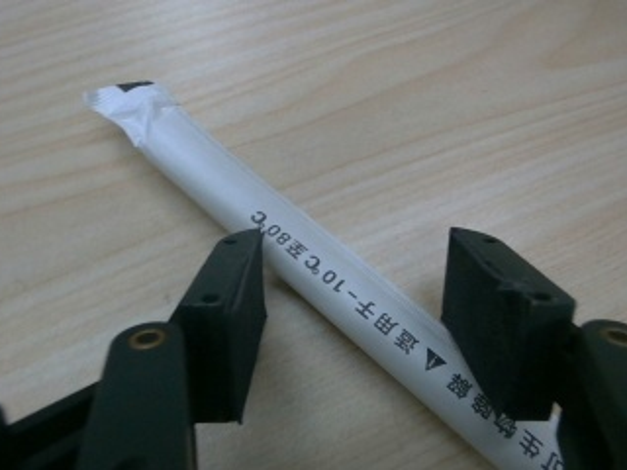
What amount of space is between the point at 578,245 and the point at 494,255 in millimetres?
56

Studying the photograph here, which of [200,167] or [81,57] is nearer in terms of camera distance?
[200,167]

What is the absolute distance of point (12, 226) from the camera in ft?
0.404

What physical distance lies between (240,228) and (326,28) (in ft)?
0.310

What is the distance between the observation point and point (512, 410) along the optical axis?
0.235ft

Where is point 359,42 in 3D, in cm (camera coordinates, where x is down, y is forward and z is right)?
(-6.9, 15.1, 1.6)

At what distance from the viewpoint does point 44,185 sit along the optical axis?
0.129 metres

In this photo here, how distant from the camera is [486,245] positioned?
0.084 m

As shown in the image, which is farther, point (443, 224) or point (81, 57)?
point (81, 57)

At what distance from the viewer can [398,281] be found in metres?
0.114

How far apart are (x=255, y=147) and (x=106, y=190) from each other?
0.046 meters

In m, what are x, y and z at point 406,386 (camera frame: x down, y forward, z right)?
(0.036, 0.100, 0.022)

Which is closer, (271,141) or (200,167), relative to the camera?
(200,167)

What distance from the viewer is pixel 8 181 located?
0.129 meters

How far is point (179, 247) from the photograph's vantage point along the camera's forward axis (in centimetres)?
12.0

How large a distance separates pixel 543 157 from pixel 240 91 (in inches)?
3.92

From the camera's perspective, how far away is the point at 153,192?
127 mm
